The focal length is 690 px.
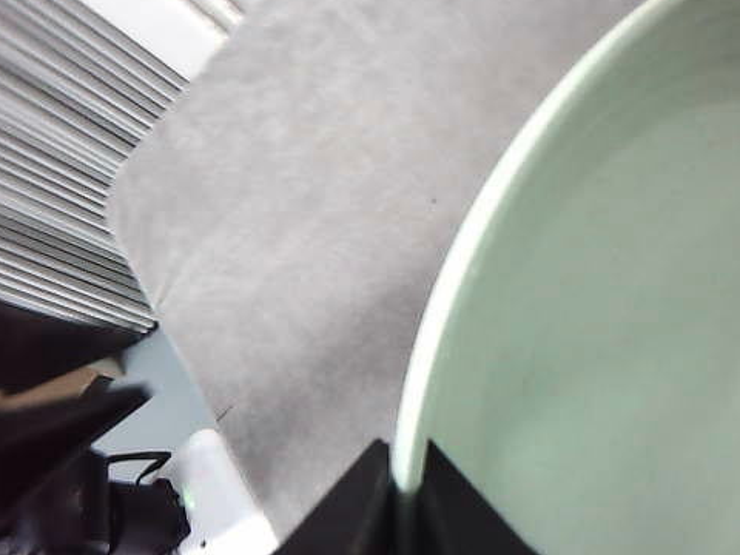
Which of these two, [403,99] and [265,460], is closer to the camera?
[265,460]

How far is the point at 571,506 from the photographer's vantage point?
0.494 ft

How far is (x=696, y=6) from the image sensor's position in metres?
0.115

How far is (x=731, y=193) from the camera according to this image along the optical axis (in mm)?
152

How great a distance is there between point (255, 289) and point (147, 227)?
0.173m

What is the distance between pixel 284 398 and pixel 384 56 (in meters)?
0.296

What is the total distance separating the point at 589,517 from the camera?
0.505ft

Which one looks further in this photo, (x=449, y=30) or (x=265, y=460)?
(x=449, y=30)

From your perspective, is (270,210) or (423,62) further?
(270,210)

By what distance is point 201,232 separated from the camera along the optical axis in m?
0.649

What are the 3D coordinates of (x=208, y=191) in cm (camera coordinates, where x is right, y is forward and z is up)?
(-15.1, 66.1, 8.0)

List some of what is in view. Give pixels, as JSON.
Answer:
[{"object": "metal shutter", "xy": [2, 130]}]

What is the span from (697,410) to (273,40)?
0.599 metres

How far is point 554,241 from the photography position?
0.445 feet

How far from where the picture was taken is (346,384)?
506 mm

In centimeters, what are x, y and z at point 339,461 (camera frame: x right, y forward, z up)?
(-2.1, 48.8, -13.0)

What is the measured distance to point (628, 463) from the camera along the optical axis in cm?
15.9

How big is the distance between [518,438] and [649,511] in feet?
0.160
